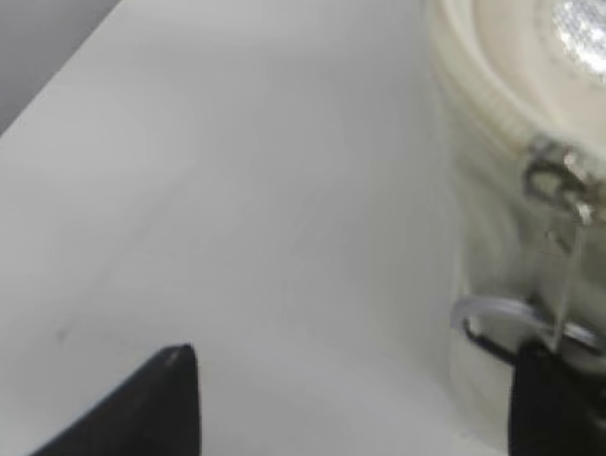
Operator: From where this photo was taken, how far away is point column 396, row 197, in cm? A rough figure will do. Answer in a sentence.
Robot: Point column 396, row 197 has a depth from the camera of 22 cm.
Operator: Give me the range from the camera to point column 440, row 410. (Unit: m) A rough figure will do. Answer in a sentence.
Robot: Point column 440, row 410 is at a depth of 0.19 m.
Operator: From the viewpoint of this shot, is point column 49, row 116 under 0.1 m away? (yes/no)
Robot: no
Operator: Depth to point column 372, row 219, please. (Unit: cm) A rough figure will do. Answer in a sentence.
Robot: The distance between the lens and point column 372, row 219 is 22 cm.
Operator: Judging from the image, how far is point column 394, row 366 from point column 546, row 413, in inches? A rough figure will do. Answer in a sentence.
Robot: The segment joining point column 394, row 366 and point column 546, row 413 has a length of 4 in.
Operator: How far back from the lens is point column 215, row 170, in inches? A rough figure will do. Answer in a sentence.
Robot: In this image, the depth of point column 215, row 170 is roughly 9 in.
